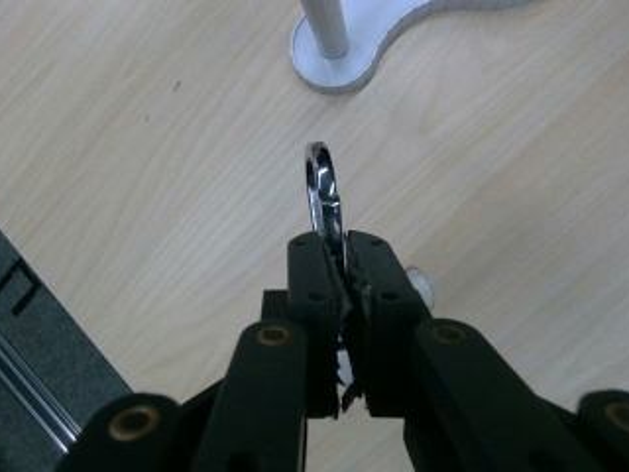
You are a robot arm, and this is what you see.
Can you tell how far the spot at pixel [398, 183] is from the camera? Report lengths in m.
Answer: 0.287 m.
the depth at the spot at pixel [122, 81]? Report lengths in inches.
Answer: 12.5 in.
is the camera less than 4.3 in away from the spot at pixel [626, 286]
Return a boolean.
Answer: False
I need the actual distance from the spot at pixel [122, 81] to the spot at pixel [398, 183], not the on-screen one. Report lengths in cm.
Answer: 21.9 cm.
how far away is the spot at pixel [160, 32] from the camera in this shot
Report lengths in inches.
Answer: 12.3 in.
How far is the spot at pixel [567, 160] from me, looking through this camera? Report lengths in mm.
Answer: 271 mm.
